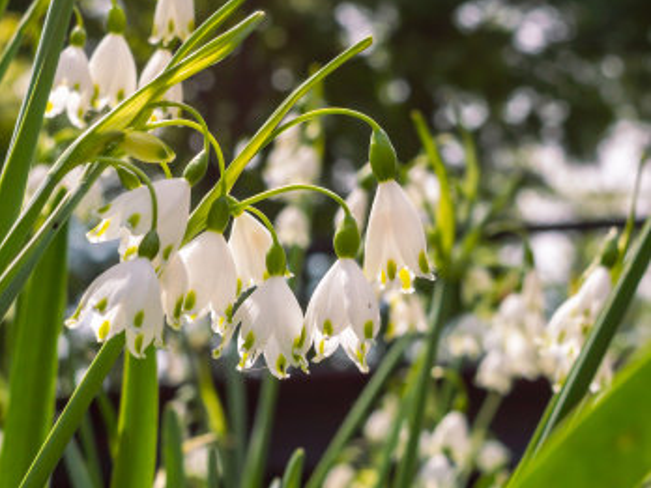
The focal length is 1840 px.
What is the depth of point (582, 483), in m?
0.210
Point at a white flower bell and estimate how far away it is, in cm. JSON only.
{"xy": [272, 326], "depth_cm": 29.2}
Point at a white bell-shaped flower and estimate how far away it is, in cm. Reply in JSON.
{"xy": [343, 313], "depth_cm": 29.3}
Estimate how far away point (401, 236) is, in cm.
29.7
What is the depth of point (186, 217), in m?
0.293
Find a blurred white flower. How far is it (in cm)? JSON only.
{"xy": [515, 339], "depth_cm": 49.0}
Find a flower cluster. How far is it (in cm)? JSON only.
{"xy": [253, 244], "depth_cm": 30.2}
